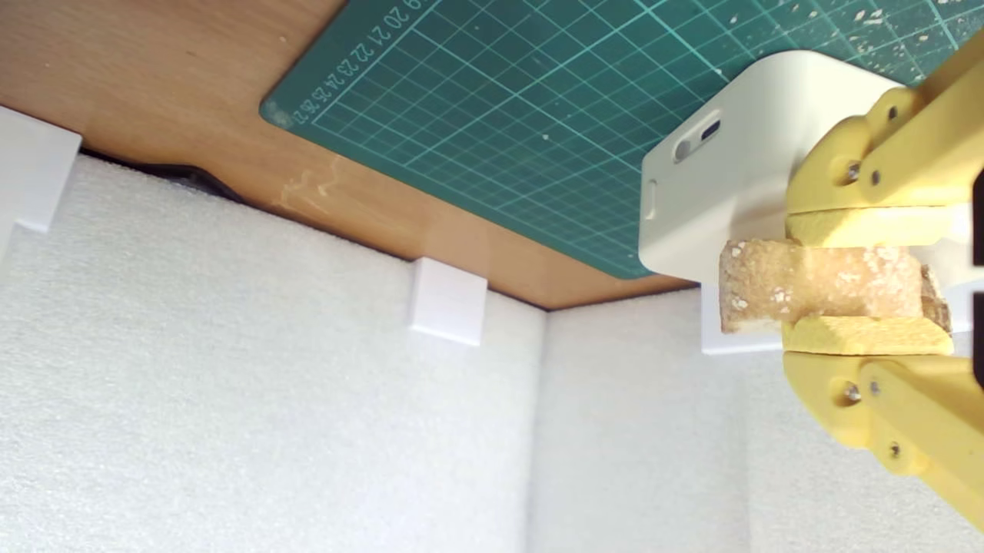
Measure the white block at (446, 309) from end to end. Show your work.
Real size ≈ 6.8 cm
Opposite edges: (443, 337), (452, 266)
Size in pixels = √((452 − 443)² + (337 − 266)²) = 72 px
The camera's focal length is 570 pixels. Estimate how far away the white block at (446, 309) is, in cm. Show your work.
Depth = focal length × real size ÷ size in pixels = 570 × 6.8 ÷ 72 = 53.8 cm
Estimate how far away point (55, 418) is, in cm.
35.1
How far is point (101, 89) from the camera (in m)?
0.329
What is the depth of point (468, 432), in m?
0.539
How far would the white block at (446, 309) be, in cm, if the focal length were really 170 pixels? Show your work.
Depth = focal length × real size ÷ size in pixels = 170 × 6.8 ÷ 72 = 16.1 cm
